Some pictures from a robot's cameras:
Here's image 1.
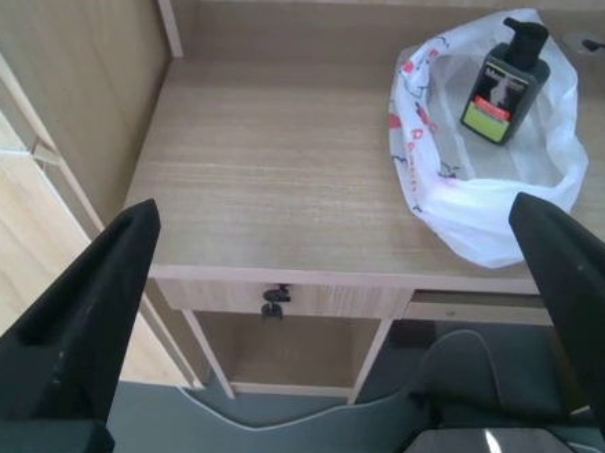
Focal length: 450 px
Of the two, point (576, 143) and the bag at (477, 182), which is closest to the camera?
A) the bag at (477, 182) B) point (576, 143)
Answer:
A
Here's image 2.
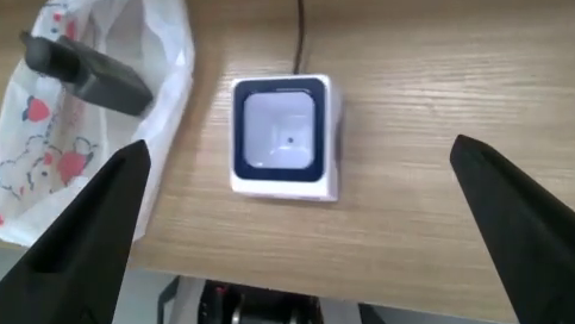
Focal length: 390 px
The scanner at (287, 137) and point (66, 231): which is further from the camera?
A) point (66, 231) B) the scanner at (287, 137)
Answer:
B
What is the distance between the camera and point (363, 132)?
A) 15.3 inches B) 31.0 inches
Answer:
A
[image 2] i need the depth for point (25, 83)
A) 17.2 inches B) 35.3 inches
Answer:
A
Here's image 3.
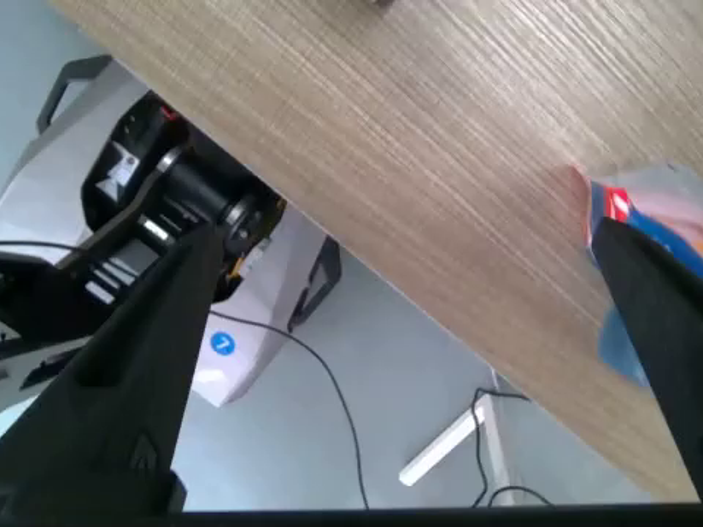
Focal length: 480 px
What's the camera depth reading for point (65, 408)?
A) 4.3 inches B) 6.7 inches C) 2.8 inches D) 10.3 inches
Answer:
C
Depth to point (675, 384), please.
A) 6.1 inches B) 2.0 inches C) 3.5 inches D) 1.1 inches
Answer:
C
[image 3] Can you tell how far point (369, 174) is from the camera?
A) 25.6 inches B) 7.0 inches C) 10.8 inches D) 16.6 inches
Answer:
C
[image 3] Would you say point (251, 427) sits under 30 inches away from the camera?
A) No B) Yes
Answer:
A
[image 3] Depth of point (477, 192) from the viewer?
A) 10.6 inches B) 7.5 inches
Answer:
A
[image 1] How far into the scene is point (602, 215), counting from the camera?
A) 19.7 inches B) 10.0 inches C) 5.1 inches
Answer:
A
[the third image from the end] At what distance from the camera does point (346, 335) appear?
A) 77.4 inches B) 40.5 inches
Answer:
B
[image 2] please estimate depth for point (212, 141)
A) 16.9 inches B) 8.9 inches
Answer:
A
